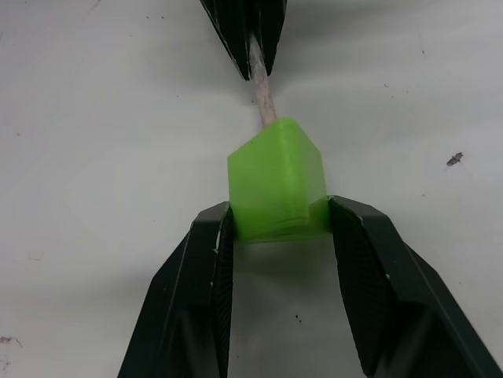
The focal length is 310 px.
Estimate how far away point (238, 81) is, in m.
0.118
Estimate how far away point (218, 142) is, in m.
0.111
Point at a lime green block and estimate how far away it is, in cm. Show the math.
Pixel: (277, 176)
Opposite edges: (270, 125), (282, 239)
Size in the image = √((282 - 270)² + (239 - 125)²) = 115 px
Physical size ≈ 3.2 cm
Depth = focal length × physical size / size in the image = 310 × 3.2 / 115 = 8.6 cm
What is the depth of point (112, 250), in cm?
10.1
